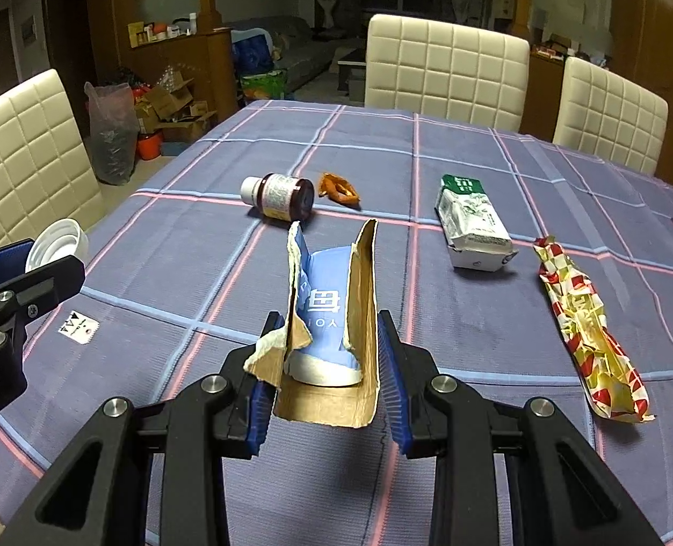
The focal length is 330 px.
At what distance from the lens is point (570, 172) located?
0.46 meters

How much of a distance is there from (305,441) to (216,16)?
2.55 m

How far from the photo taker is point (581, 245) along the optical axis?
0.32 m

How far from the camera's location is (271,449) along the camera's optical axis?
178 millimetres

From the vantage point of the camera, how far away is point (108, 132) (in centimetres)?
168.9

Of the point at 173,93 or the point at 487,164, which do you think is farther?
the point at 173,93

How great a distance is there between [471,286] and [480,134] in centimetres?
40.0

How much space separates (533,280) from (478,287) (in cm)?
6.4

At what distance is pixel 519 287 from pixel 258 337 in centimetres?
23.0

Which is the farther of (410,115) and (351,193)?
(410,115)

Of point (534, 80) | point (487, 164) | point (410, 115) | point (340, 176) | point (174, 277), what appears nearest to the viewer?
point (174, 277)

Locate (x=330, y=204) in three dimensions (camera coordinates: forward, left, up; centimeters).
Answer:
(35.7, 0.7, 7.5)

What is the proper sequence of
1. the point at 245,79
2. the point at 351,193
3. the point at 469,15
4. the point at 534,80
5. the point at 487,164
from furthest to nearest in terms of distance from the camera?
the point at 469,15, the point at 245,79, the point at 534,80, the point at 487,164, the point at 351,193

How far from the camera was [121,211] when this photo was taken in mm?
347

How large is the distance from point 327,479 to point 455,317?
0.16 m

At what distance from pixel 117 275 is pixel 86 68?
3171 millimetres

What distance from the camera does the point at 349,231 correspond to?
32.5 centimetres

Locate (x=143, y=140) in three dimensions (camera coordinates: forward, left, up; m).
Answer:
(2.013, 1.438, 0.955)

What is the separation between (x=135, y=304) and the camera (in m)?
0.25

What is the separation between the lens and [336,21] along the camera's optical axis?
4.65 metres

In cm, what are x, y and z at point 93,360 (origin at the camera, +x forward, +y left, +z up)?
(20.6, 19.2, -7.4)

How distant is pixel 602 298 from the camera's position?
0.26 metres

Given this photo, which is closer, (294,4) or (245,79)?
(245,79)
